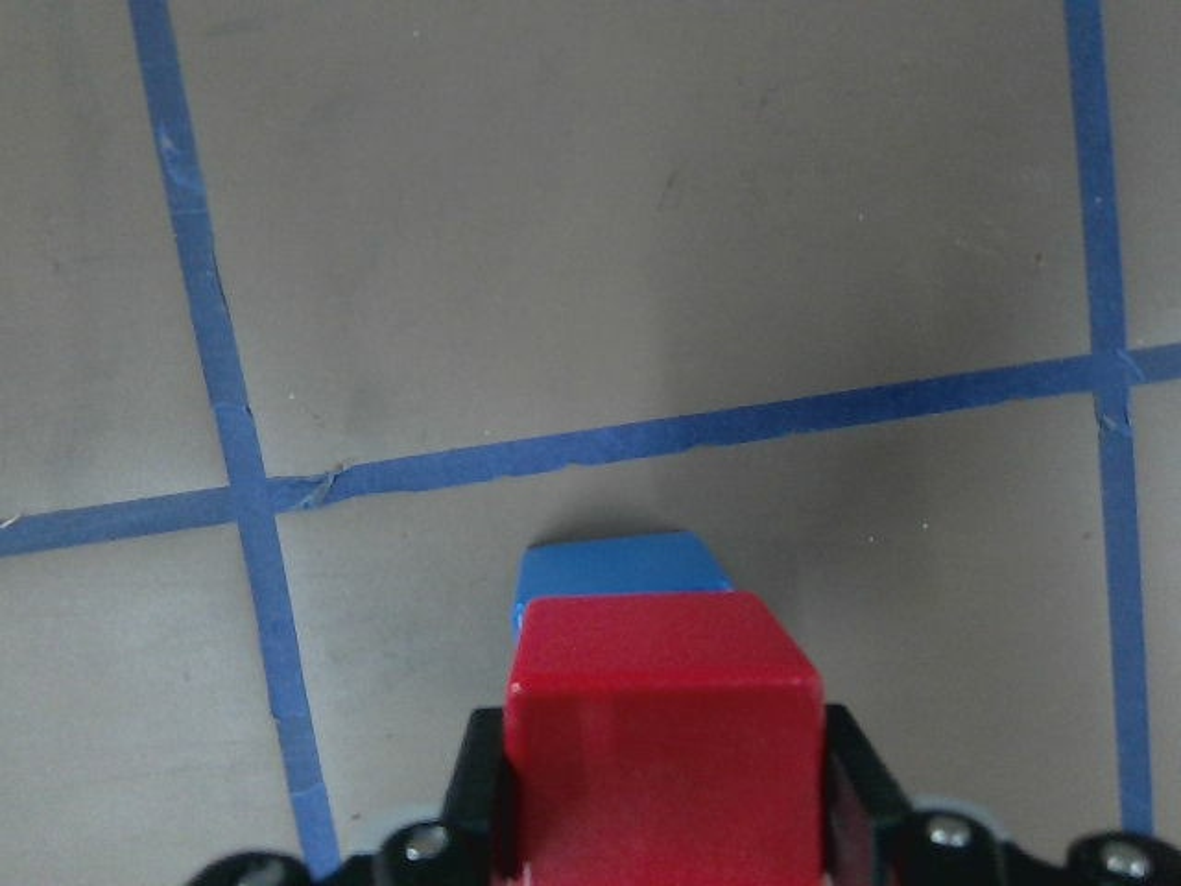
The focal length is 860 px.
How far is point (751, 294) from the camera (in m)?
0.23
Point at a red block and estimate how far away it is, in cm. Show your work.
Pixel: (667, 711)
Edges: (506, 739), (822, 739)
Span in the image = 822 − 506 = 316 px
Real span ≈ 5.0 cm
Depth = focal length × real span / span in the image = 860 × 5.0 / 316 = 13.6 cm
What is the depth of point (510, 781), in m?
0.14
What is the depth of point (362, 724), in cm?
24.1
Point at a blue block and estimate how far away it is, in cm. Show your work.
Pixel: (670, 562)
Edges: (517, 593), (708, 552)
Span in the image = √((708 − 517)² + (593 − 552)²) = 195 px
Real span ≈ 4.9 cm
Depth = focal length × real span / span in the image = 860 × 4.9 / 195 = 21.6 cm
